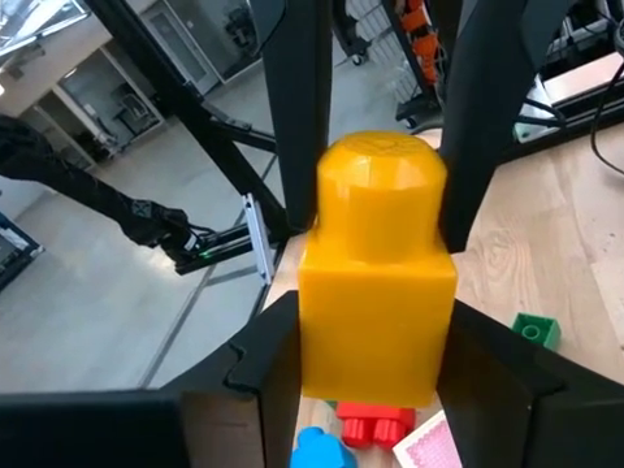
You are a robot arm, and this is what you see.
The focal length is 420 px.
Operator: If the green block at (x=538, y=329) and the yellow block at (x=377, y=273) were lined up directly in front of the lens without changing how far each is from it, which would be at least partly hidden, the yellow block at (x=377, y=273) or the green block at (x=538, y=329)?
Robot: the green block
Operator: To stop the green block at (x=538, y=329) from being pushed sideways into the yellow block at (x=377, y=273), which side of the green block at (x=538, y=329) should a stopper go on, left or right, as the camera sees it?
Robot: left
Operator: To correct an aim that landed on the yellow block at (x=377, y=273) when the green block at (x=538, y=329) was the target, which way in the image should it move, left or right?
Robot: right
